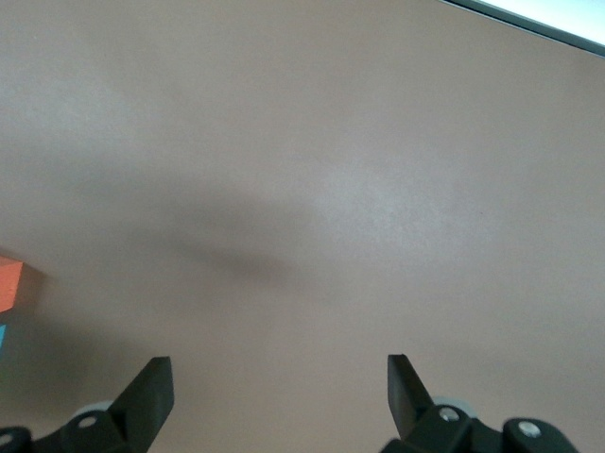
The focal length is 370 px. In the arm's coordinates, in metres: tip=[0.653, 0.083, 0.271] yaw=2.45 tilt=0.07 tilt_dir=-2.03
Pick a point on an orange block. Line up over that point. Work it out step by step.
Orange block: at (11, 268)
Going straight down, the gripper lands at: (297, 265)
Gap right in the picture ≈ -0.332 m
Gap up in the picture ≈ 0.003 m
Picture right, in the arm's axes = (cos(yaw), sin(yaw)) = (cos(2.45), sin(2.45)) = (-0.770, 0.638)
Picture up, in the arm's axes = (-sin(yaw), cos(yaw)) = (-0.638, -0.770)
Move = gap right × picture right + gap up × picture up = -0.332 × (-0.770, 0.638) + 0.003 × (-0.638, -0.770) = (0.254, -0.214) m
New position = tip + move = (0.653, 0.083) + (0.254, -0.214) = (0.907, -0.131) m
Length of the move = √(0.254² + (-0.214)²) = 0.332 m
Lined up before the move (within 0.02 m)? 0.332 ≥ 0.02, so no
